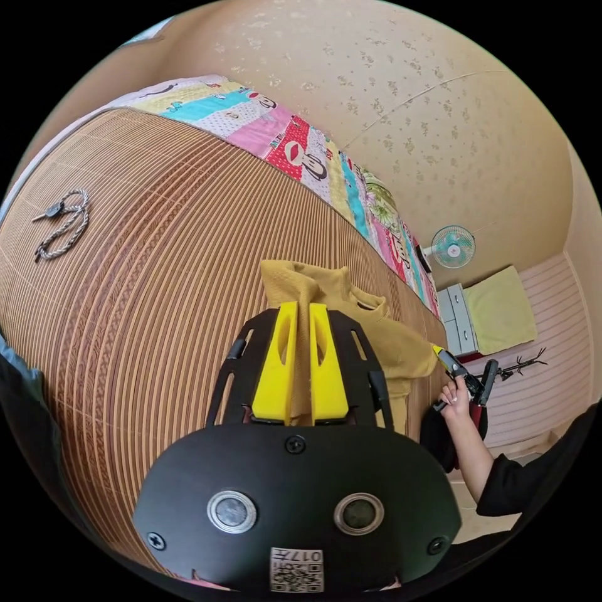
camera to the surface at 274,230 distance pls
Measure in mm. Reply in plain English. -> From where the picture was taken, the surface at 274,230 is about 292mm away.
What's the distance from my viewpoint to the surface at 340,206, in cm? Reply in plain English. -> From where the picture was taken, the surface at 340,206 is about 49.9cm away.
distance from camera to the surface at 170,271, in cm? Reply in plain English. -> Looking through the camera, the surface at 170,271 is about 17.0cm away.
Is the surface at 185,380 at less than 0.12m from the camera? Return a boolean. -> false
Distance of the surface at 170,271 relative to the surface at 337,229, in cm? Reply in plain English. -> The estimated distance from the surface at 170,271 to the surface at 337,229 is 39.1cm.
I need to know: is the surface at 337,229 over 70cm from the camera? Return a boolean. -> false
